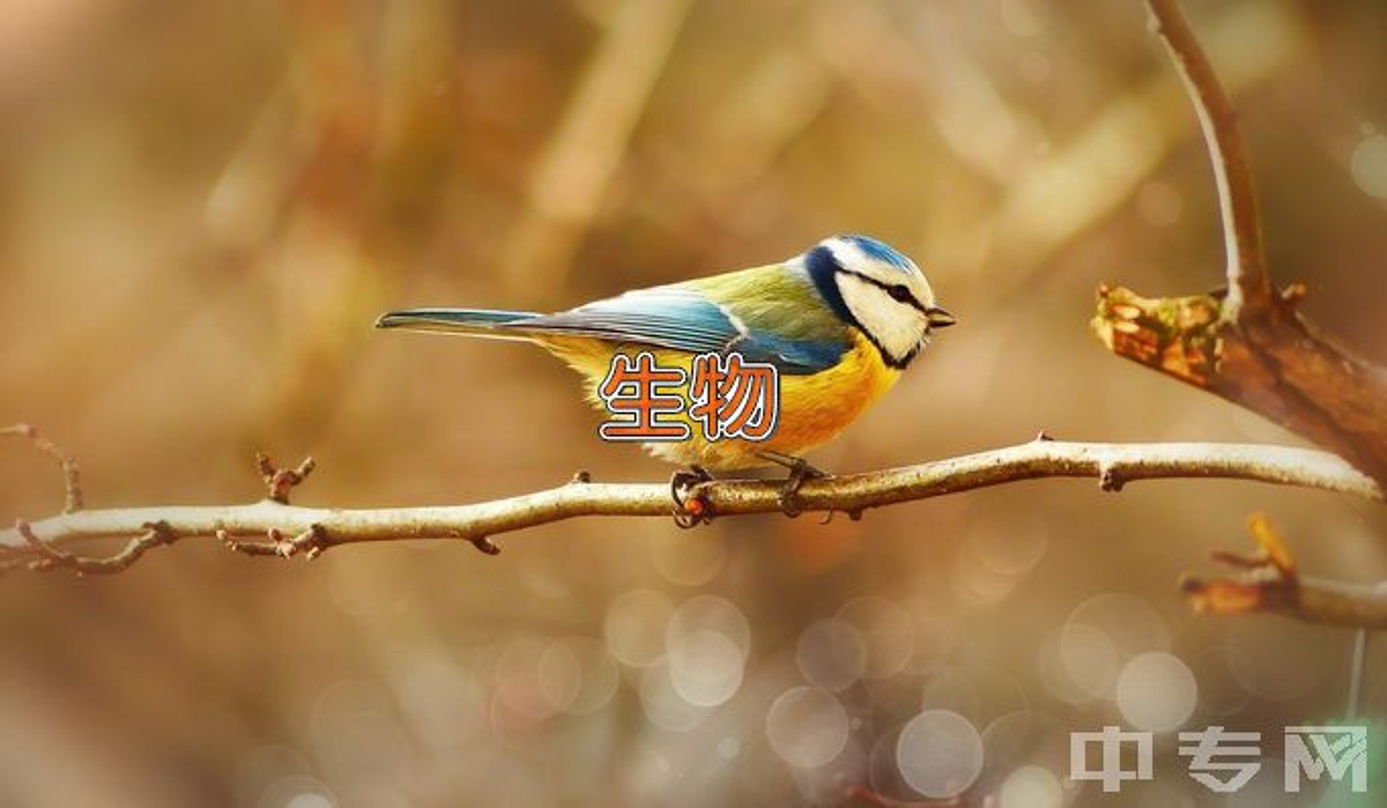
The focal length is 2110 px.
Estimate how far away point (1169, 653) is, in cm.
51.8
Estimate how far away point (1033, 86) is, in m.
0.56
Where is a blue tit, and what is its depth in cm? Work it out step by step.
Position in the image: (759, 321)
Edge pixels: (380, 325), (951, 321)
Apparent size = √((951 - 380)² + (325 - 321)²) = 571 px
Actual size ≈ 11.5 cm
Depth = focal length × actual size / apparent size = 2110 × 11.5 / 571 = 42.5 cm
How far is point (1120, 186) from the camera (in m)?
0.55
